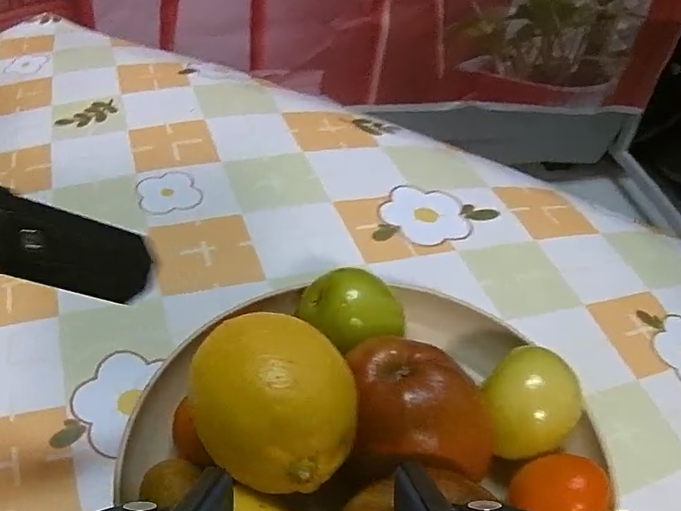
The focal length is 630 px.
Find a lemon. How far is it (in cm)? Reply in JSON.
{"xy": [271, 398], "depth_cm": 18.2}
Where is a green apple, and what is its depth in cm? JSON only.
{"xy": [350, 304], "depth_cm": 25.2}
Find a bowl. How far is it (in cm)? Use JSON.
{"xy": [438, 319], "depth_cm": 28.4}
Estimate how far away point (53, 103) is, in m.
0.427
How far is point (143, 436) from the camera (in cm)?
23.5
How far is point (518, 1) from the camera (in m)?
0.860
